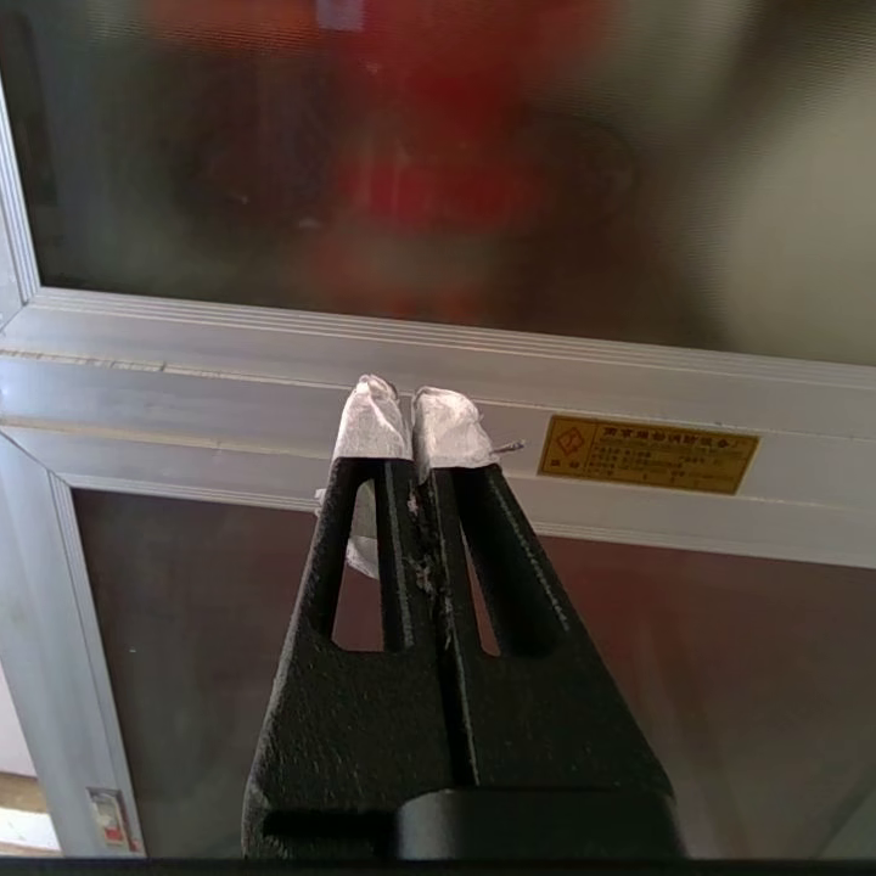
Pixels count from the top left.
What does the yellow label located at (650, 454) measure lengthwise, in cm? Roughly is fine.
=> Approximately 9 cm.
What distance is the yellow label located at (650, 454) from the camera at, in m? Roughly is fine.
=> Looks like 0.35 m.
